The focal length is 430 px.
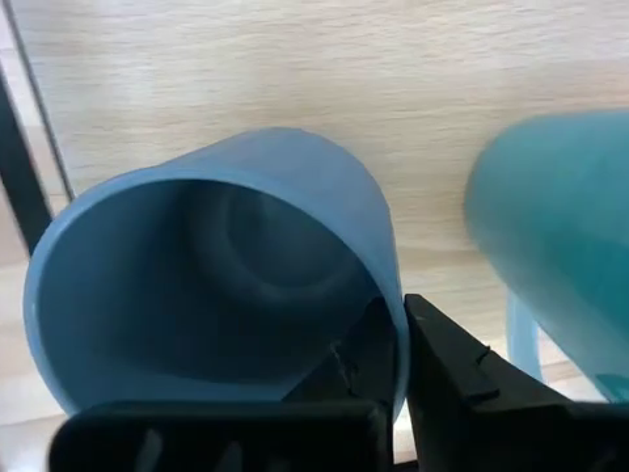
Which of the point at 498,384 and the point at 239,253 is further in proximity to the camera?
the point at 239,253

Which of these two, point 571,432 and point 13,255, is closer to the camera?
point 571,432

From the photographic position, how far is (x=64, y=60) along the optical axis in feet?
0.511

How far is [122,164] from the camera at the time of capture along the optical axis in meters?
0.169

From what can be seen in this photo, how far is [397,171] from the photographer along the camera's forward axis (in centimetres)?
17.8

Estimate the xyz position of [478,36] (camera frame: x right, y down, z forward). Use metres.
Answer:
(0.065, -0.079, 0.163)

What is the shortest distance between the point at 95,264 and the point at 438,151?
0.436 ft

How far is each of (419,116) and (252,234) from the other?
0.272ft

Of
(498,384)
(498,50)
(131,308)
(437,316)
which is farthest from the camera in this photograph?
(498,50)

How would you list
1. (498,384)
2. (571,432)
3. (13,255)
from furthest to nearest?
(13,255)
(498,384)
(571,432)

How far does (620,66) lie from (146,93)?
193mm

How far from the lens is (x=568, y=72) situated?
0.557 feet

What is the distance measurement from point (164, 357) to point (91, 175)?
0.083 m

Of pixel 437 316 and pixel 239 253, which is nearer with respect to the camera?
pixel 437 316

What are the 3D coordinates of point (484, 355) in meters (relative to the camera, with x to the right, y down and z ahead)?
(0.029, 0.020, 0.069)

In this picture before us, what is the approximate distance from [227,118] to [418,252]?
0.328 feet

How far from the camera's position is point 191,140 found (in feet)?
0.550

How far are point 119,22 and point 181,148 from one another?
0.046 meters

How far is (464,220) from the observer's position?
18.5 centimetres

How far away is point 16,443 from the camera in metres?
0.387

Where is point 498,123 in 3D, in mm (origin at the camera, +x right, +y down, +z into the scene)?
(78, -48, 174)

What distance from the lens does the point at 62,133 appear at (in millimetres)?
164

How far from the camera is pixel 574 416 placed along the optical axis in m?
0.033
